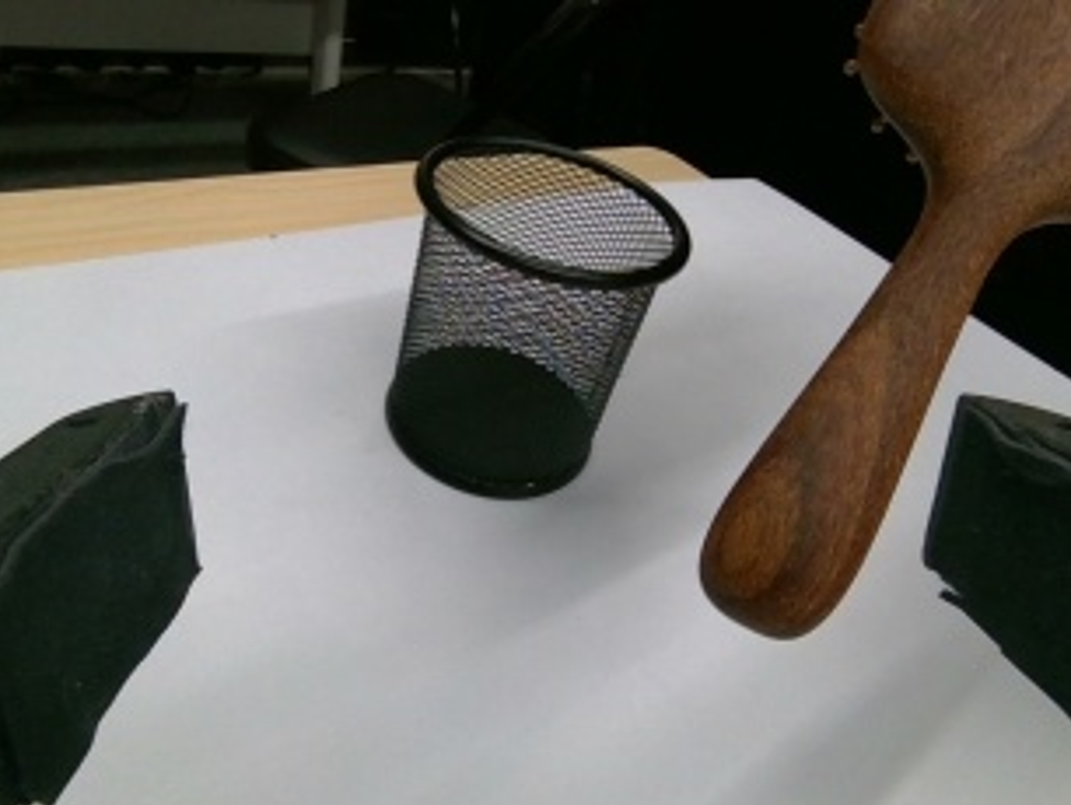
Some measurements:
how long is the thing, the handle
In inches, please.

Approximately 3.8 in

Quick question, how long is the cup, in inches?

Approximately 5.0 in

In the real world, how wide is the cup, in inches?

Approximately 3.0 in

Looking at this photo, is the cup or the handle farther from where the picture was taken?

The cup

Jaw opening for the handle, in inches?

Approximately 0.9 in

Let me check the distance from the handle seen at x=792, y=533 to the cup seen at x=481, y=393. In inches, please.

Approximately 4.9 in

